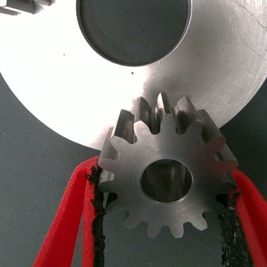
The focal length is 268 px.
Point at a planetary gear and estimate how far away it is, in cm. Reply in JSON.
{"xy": [165, 171], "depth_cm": 8.8}
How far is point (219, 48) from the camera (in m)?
0.116
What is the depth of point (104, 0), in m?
0.118
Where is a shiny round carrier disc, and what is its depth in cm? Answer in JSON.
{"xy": [45, 74], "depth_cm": 12.1}
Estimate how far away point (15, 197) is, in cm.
14.6
